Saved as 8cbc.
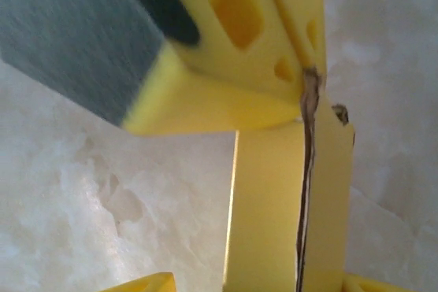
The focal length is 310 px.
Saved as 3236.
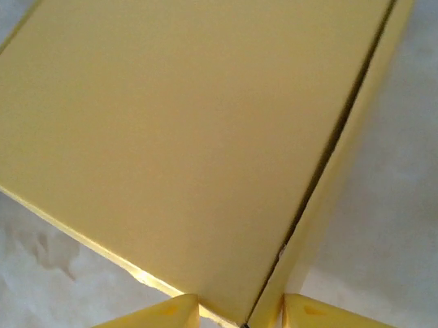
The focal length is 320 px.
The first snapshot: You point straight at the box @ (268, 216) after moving 0.1 inches right and 1.1 inches up.
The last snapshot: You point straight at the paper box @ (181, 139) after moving 0.8 inches left and 1.5 inches up.
